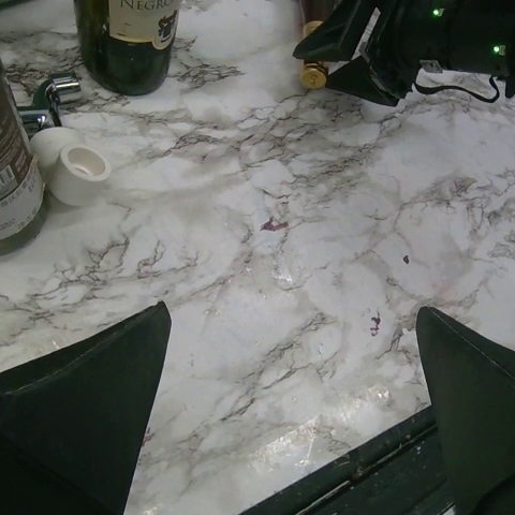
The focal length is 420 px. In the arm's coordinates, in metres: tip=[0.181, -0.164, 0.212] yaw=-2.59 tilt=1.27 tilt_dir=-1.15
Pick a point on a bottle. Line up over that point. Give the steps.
Bottle: pixel (126, 34)
Spot straight below the gripper: (196, 375)
Error right in the picture ≈ -0.088 m
Error up in the picture ≈ 0.233 m
Picture right, in the arm's axes = (cos(yaw), sin(yaw)) = (cos(-2.59), sin(-2.59)) = (-0.852, -0.524)
Picture up, in the arm's axes = (-sin(yaw), cos(yaw)) = (0.524, -0.852)
Move = error right * picture right + error up * picture up = -0.088 * (-0.852, -0.524) + 0.233 * (0.524, -0.852) = (0.197, -0.152) m
Goal = tip + move = (0.181, -0.164) + (0.197, -0.152) = (0.378, -0.316) m
Distance to move = sqrt(0.197^2 + (-0.152)^2) = 0.249 m
Lined up before the move (within 0.02 m)? 0.249 >= 0.02, so no
